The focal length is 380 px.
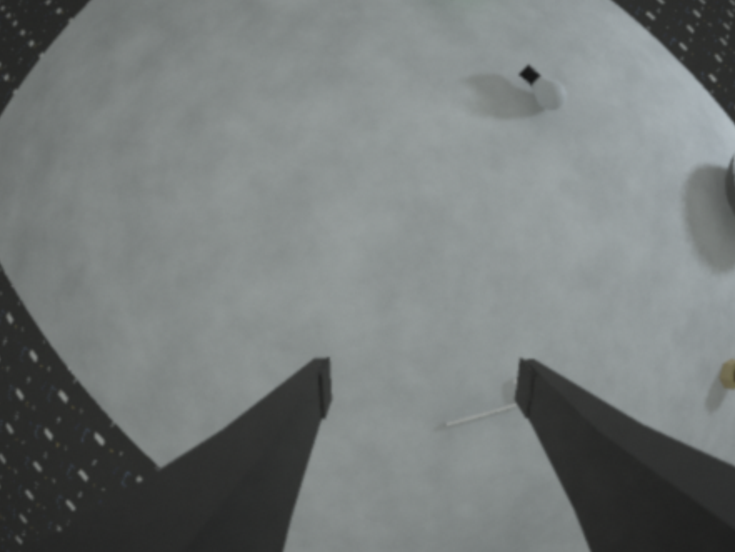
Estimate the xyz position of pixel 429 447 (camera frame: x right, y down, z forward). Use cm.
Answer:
(5.0, 14.6, 29.9)

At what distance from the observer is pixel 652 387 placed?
0.298m

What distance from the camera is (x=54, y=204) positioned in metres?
0.321

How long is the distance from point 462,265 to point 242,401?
220 mm

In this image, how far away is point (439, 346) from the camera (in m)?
0.305

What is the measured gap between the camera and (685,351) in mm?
299

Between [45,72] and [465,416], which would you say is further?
[45,72]

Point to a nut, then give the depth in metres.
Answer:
(727, 374), 0.284 metres

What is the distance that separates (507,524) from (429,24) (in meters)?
0.501

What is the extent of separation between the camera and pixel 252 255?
12.31 inches

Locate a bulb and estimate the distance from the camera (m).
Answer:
[545, 89], 0.293 m

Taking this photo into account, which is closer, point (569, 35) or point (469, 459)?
point (469, 459)

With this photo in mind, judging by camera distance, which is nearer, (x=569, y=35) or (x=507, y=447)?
(x=507, y=447)

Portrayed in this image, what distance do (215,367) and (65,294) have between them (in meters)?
0.195

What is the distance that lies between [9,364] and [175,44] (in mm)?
1492

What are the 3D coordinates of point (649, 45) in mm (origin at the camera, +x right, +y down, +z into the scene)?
(347, -298, 325)

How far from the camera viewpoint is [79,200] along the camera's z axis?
32.0 cm

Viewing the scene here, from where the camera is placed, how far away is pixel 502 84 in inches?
12.64

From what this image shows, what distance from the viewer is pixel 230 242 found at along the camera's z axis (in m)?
0.314
